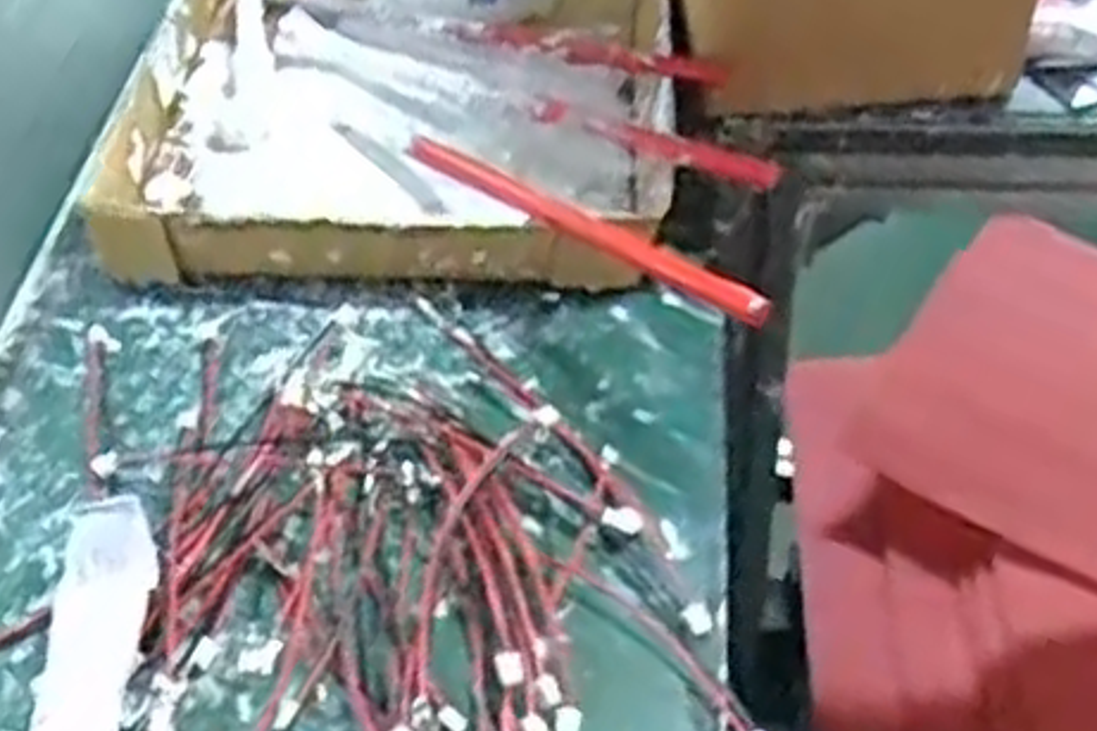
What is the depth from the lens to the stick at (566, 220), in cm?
52.1
